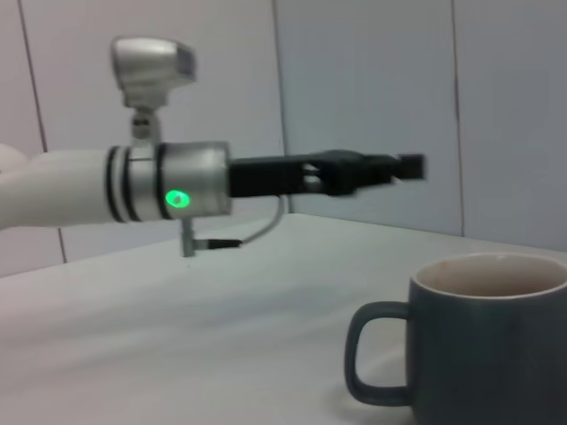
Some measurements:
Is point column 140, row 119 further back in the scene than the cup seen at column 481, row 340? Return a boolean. true
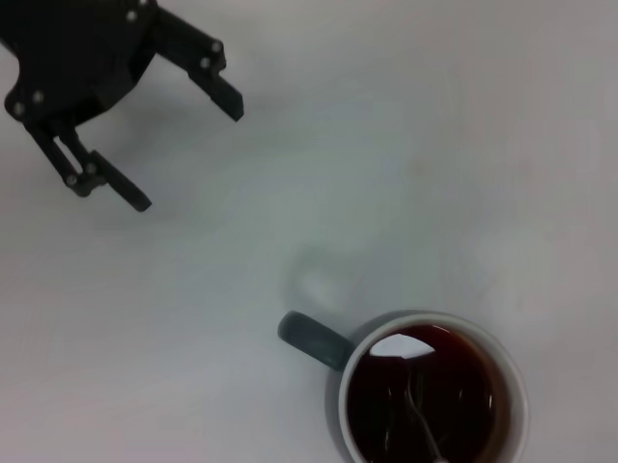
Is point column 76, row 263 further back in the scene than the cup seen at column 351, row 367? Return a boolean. true
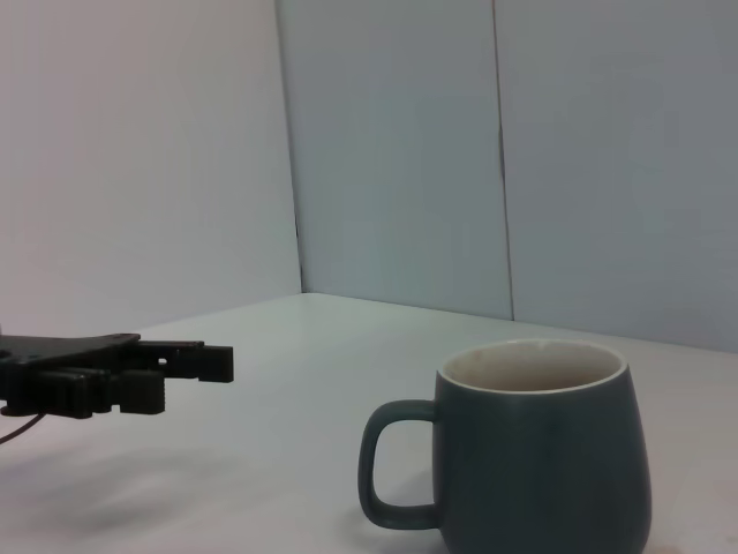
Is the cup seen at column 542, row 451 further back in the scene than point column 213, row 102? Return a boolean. false
